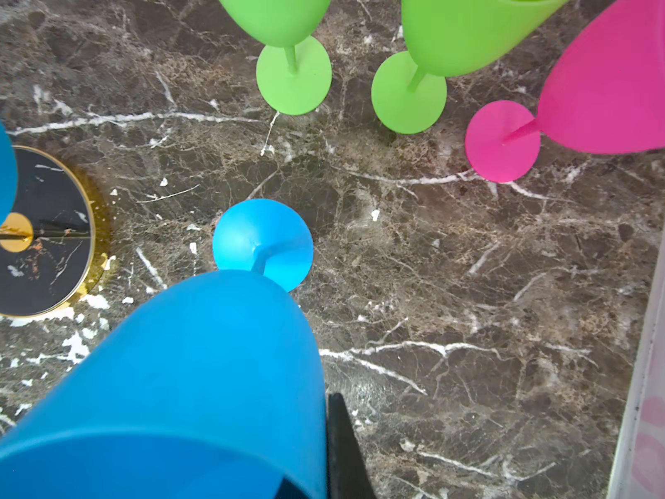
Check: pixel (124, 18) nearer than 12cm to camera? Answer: No
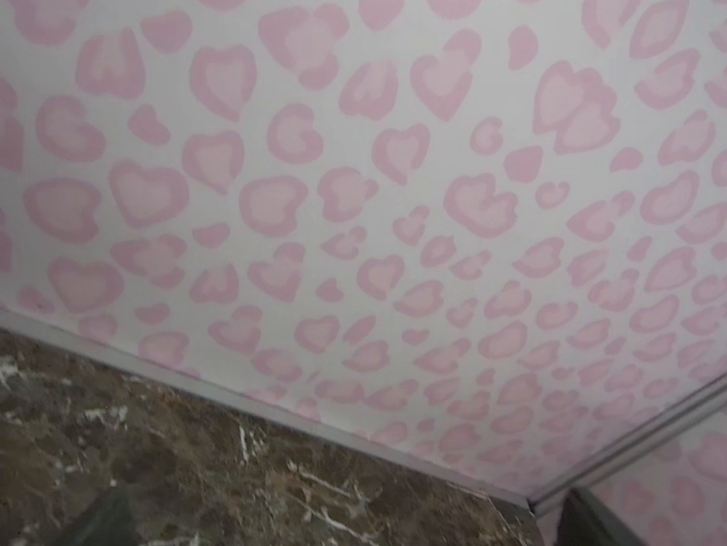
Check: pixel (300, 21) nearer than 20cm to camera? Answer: No
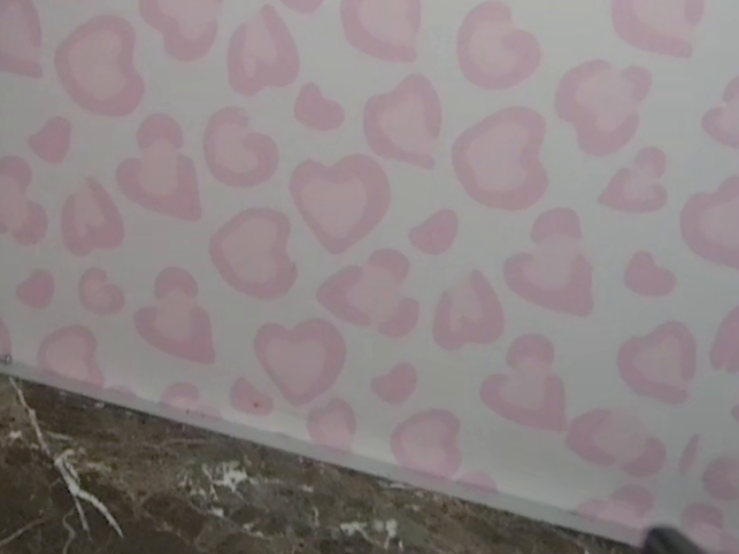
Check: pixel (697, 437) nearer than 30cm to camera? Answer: No
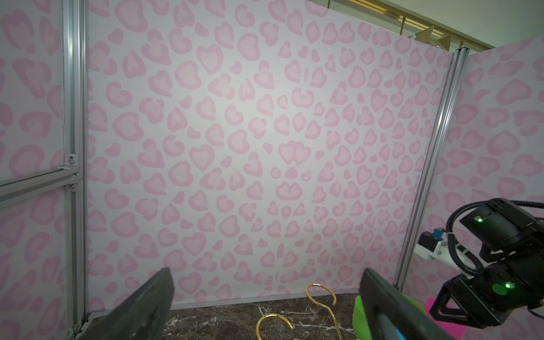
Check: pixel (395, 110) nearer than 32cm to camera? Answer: No
